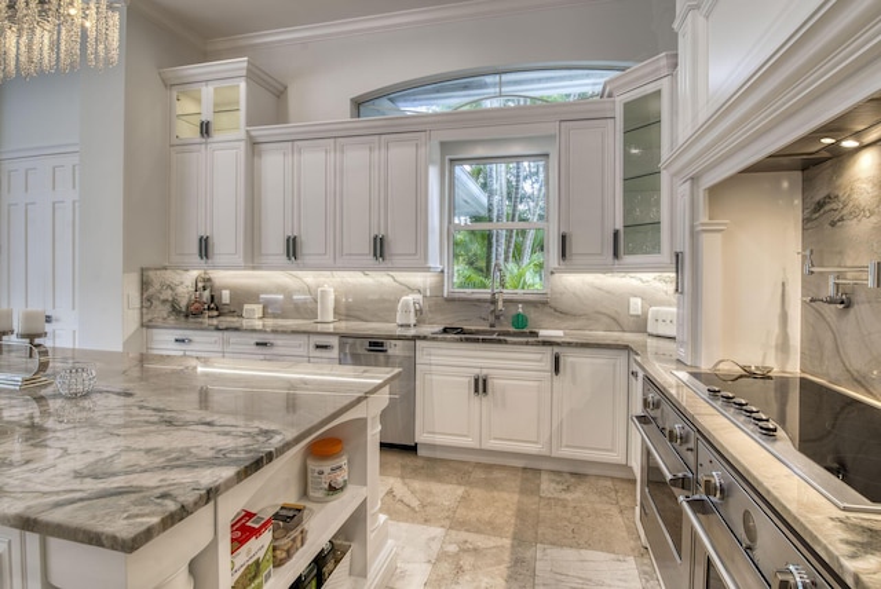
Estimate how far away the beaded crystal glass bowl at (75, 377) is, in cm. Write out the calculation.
Endpoints: (54, 380), (96, 380)
True size: about 13.1 cm
Size in pixels = 96 - 54 = 42 px
Focal length: about 460 px
Distance = focal length * true size / size in pixels = 460 * 13.1 / 42 = 143.5 cm
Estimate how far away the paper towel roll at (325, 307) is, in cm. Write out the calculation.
Endpoints: (326, 286), (325, 323)
True size: about 31.9 cm
Size in pixels = sqrt((326 - 325)^2 + (323 - 286)^2) = 37 px
Distance = focal length * true size / size in pixels = 460 * 31.9 / 37 = 396.6 cm
